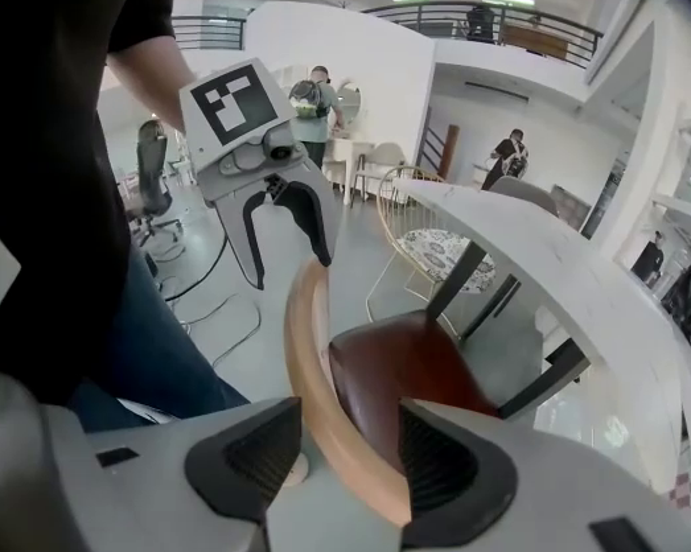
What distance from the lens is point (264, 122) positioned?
0.138 metres

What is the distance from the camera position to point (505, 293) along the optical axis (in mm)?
721

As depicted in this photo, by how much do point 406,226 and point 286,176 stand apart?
211.9 cm

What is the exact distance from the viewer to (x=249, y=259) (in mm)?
177

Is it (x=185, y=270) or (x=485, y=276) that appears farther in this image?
(x=185, y=270)

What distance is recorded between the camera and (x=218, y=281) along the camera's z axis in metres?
1.207

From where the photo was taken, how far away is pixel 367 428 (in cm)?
33.3

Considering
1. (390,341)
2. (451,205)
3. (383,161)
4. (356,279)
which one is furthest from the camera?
(383,161)

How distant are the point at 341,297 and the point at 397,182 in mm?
829

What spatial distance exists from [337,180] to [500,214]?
2.758m

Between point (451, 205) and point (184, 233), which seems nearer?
point (451, 205)

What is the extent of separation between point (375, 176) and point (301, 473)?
2.495 meters

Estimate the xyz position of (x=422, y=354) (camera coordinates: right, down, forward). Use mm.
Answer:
(203, 205, 479)

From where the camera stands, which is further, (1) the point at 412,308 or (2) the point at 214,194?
(1) the point at 412,308

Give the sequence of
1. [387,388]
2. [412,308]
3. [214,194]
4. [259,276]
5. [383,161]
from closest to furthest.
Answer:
[214,194]
[259,276]
[387,388]
[412,308]
[383,161]

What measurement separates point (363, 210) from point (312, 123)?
109.0 centimetres

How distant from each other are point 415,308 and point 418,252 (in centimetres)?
52.7

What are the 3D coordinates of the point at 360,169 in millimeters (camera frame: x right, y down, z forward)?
(172, -1291, 2298)

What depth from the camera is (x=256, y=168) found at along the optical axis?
0.156 m

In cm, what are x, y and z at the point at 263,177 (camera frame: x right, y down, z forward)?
(-7.3, -8.9, 16.5)

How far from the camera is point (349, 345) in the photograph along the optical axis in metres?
0.482

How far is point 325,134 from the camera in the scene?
6.036 feet

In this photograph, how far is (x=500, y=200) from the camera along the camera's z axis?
493mm
